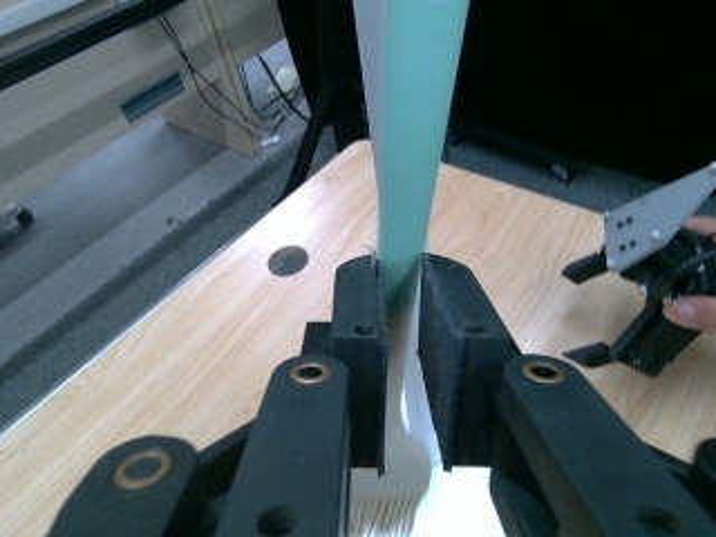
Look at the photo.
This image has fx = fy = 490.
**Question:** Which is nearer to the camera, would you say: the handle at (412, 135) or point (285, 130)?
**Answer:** The handle at (412, 135) is closer to the camera.

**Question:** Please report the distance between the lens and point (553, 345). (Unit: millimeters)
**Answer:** Maybe 456 mm.

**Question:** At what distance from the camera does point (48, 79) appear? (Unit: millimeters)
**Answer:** Around 1164 mm.

